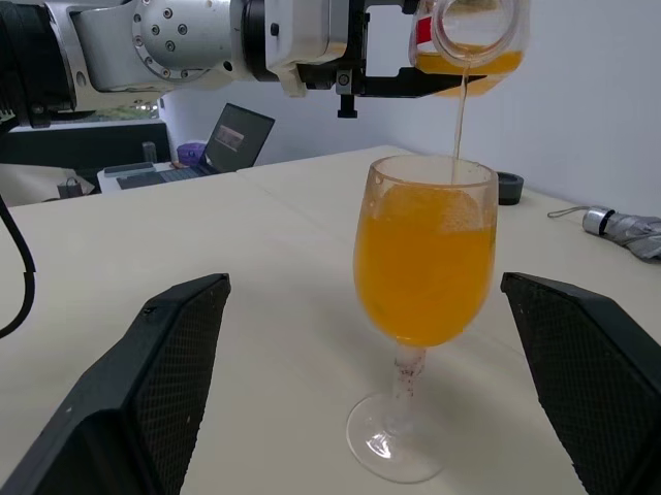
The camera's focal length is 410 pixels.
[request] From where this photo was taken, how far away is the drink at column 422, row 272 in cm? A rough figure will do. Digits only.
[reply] 19
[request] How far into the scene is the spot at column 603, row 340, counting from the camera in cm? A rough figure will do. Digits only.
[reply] 7
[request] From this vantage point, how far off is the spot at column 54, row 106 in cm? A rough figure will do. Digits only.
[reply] 25
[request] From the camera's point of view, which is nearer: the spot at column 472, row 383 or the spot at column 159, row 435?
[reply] spot at column 159, row 435
